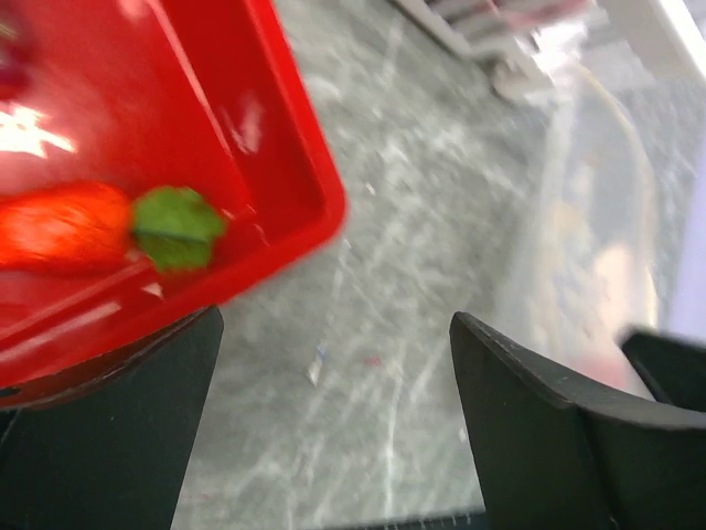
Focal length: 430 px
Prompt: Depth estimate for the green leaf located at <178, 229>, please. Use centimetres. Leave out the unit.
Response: 20.7

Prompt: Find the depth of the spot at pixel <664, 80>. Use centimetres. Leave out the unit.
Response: 27.2

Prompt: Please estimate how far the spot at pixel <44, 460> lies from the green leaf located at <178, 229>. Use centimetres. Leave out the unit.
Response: 15.3

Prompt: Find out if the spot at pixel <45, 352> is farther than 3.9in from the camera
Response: yes

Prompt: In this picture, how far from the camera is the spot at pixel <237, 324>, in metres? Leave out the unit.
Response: 0.270

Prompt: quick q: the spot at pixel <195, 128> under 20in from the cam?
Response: yes

